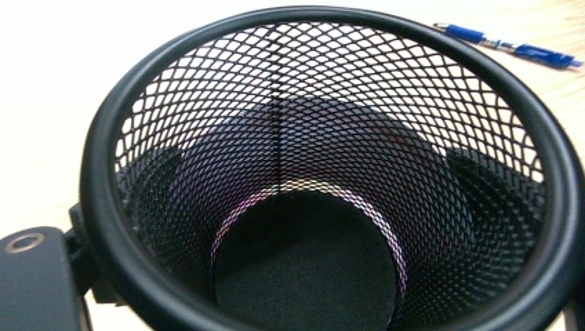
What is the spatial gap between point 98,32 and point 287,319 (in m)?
0.345

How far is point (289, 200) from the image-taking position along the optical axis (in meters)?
0.177

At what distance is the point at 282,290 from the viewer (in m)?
0.143

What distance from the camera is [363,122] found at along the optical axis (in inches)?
5.79

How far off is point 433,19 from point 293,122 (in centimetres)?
32.0

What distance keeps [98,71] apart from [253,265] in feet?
0.781

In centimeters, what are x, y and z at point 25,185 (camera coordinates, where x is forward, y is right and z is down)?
(18.7, -16.8, 1.2)

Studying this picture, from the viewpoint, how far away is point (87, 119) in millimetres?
227

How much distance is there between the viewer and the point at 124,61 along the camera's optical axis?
0.921ft

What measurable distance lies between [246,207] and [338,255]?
58 millimetres

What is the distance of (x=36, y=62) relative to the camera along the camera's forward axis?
275 mm

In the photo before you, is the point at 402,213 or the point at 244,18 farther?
the point at 402,213

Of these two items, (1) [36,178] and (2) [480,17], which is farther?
(2) [480,17]

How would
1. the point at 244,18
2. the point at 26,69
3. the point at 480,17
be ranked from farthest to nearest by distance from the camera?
the point at 480,17 → the point at 26,69 → the point at 244,18

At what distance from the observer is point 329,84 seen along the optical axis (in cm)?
13.9

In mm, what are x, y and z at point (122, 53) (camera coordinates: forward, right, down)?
(290, -166, -110)

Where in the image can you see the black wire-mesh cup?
[324,171]

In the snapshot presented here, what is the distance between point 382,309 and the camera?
5.45 inches
